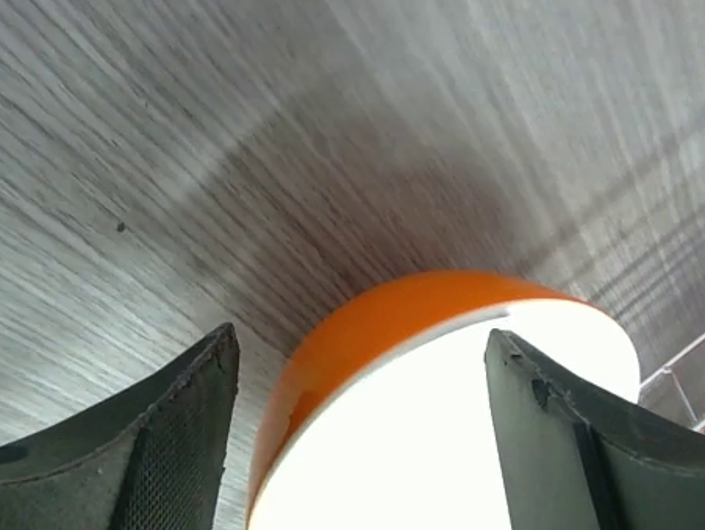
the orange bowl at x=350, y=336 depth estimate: 147 millimeters
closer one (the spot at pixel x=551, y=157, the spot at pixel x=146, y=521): the spot at pixel x=146, y=521
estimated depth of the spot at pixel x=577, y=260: 221 millimeters
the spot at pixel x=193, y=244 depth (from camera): 161 millimeters
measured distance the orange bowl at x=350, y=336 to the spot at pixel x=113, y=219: 64 millimeters
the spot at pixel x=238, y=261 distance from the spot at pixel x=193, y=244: 14 millimeters
